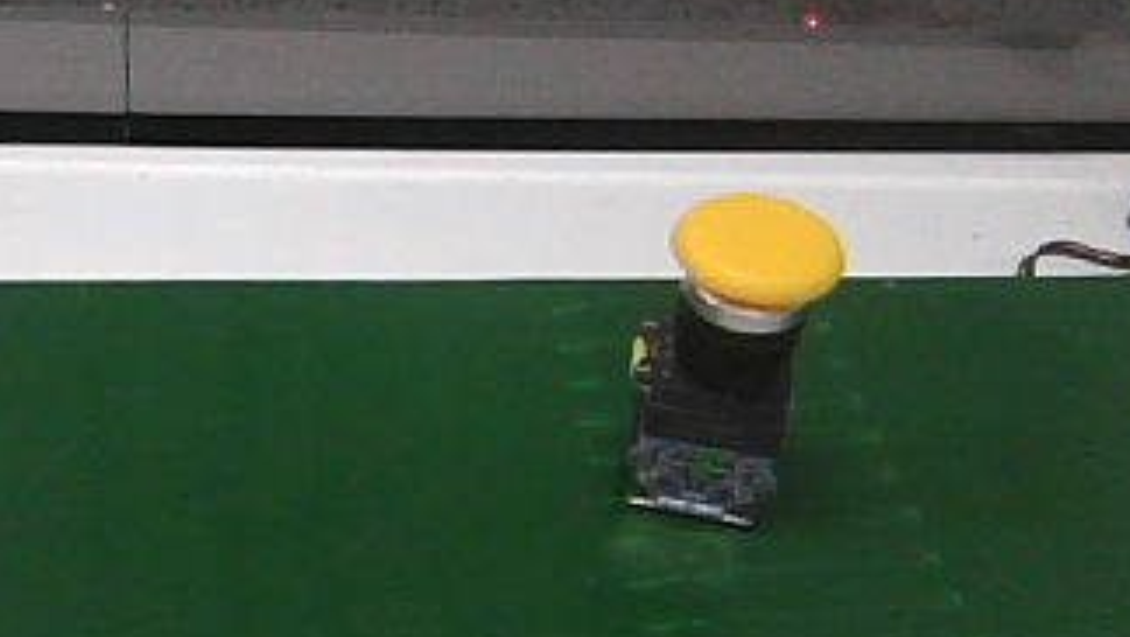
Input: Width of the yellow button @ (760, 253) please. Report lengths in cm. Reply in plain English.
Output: roughly 3.8 cm
